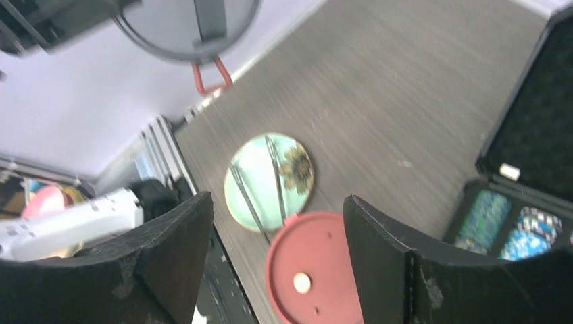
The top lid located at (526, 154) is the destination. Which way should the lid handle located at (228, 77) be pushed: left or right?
Right
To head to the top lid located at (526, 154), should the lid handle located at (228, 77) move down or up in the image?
Down
